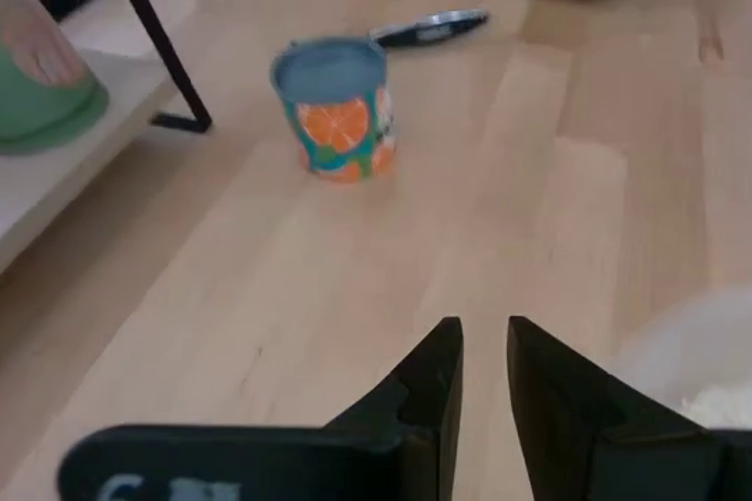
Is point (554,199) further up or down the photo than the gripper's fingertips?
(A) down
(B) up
(B) up
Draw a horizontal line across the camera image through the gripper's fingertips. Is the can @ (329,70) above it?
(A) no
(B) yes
(B) yes
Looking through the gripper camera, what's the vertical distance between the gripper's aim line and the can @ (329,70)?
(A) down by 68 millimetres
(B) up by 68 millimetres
(B) up by 68 millimetres
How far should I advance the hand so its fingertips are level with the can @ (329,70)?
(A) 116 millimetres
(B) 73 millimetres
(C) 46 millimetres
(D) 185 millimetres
(D) 185 millimetres
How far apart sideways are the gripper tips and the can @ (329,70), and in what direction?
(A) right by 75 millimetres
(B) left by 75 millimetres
(B) left by 75 millimetres
